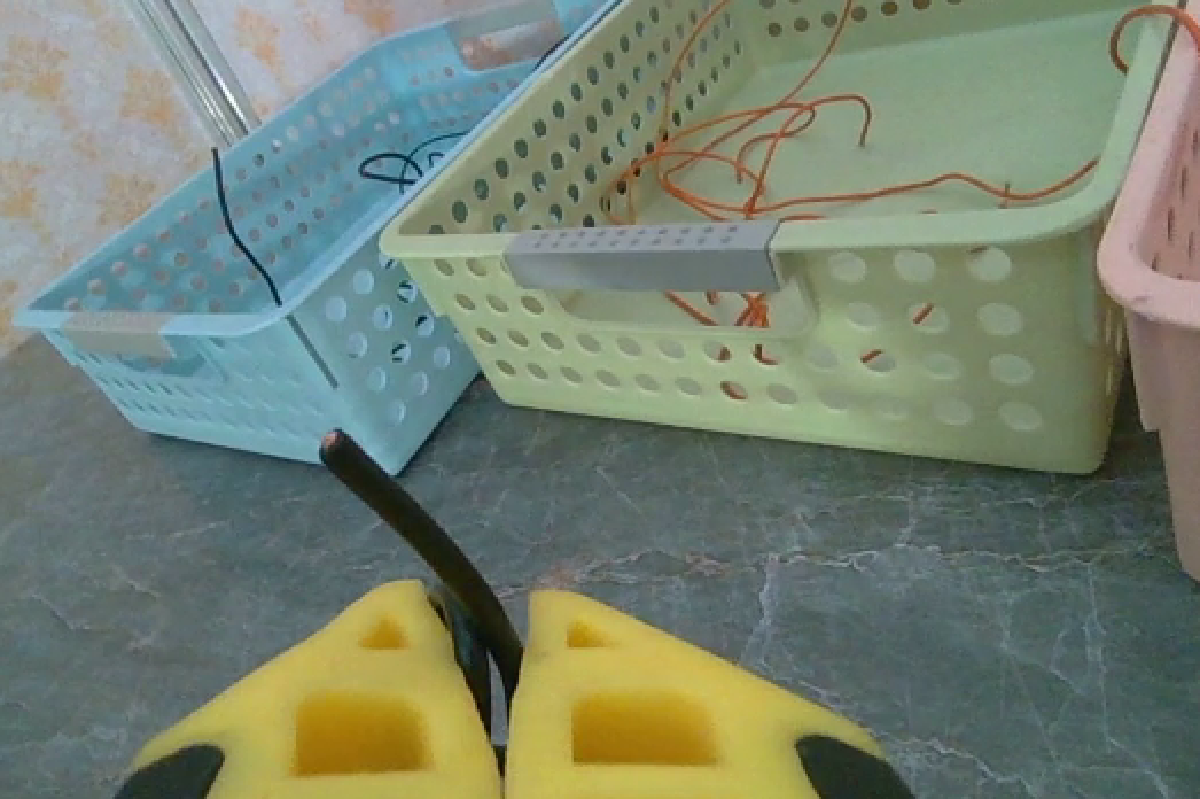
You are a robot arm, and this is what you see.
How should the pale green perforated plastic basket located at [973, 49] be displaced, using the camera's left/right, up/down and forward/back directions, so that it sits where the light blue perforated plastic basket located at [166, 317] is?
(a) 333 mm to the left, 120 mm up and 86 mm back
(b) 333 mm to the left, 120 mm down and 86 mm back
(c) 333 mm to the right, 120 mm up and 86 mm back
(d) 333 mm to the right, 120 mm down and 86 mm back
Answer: (b)
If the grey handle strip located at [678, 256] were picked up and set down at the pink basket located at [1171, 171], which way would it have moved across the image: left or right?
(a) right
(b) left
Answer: (a)
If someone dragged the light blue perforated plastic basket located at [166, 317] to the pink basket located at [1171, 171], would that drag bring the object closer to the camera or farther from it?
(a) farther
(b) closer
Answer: (b)
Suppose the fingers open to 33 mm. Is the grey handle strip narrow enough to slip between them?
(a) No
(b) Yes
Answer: (b)
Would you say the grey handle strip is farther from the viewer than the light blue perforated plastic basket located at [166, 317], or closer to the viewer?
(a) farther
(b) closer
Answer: (b)
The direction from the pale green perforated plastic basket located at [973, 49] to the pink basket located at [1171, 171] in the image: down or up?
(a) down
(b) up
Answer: (a)
